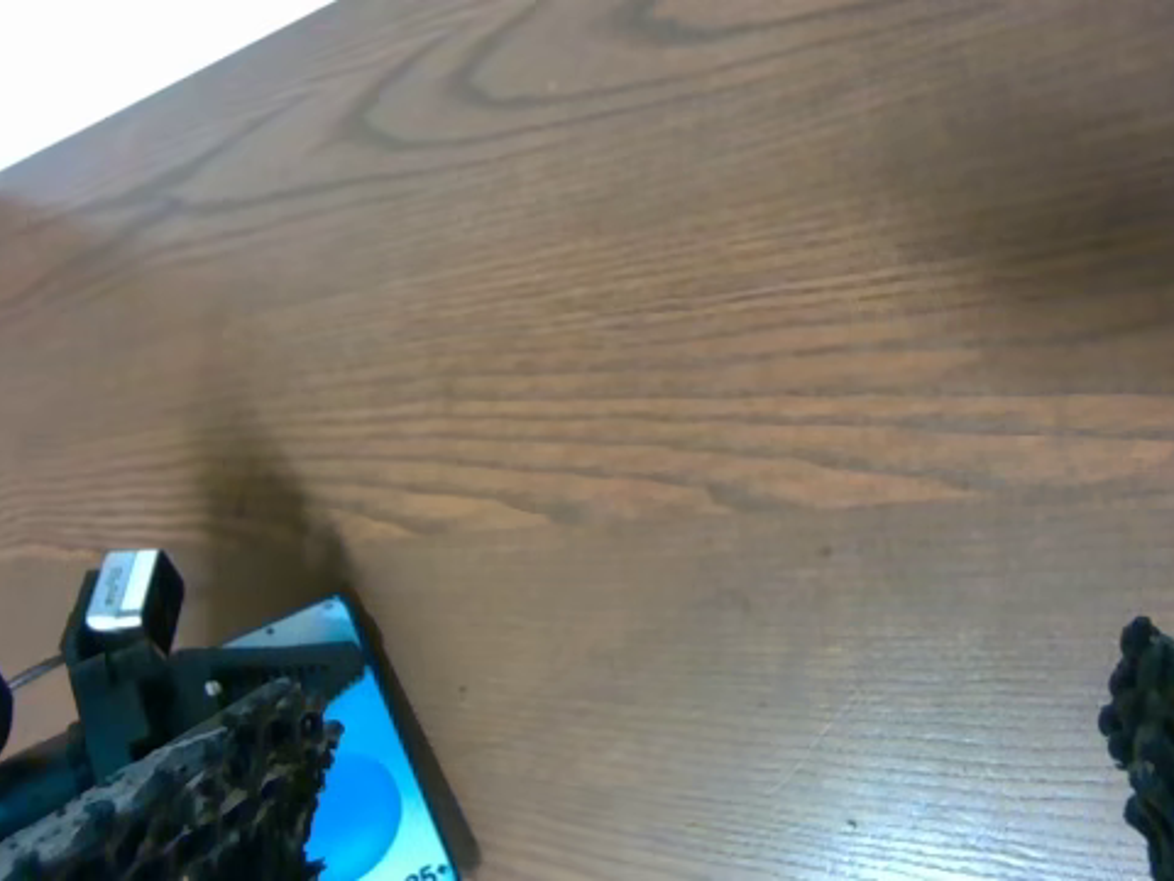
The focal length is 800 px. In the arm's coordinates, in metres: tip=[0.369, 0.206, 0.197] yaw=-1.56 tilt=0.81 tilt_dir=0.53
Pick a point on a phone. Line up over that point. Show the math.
Phone: pixel (380, 840)
Going straight down, the gripper lands at: (958, 675)
Offset right in the image ≈ -0.253 m
Offset up in the image ≈ -0.078 m
Image right, in the arm's axes = (cos(yaw), sin(yaw)) = (cos(-1.56), sin(-1.56)) = (0.011, -1.000)
Image up, in the arm's axes = (-sin(yaw), cos(yaw)) = (1.000, 0.011)
Move = offset right × image right + offset up × image up = -0.253 × (0.011, -1.000) + (-0.078) × (1.000, 0.011) = (-0.081, 0.252) m
Target = tip + move = (0.369, 0.206) + (-0.081, 0.252) = (0.288, 0.458) m
Distance to move = √((-0.081)² + 0.252²) = 0.265 m
Lined up before the move (within 0.02 m)? 0.265 ≥ 0.02, so no
